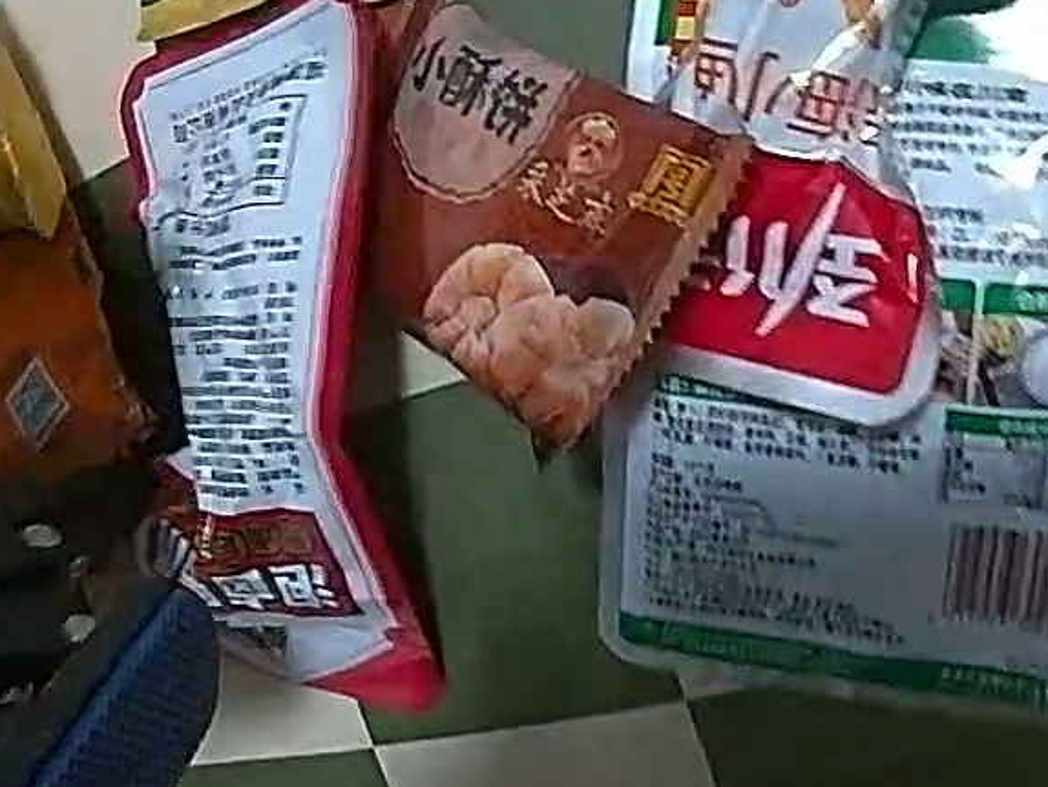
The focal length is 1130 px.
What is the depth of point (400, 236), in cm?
19.9
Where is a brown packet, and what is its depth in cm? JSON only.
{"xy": [543, 210], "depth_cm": 18.2}
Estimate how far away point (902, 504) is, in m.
0.185
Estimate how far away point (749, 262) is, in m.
0.176
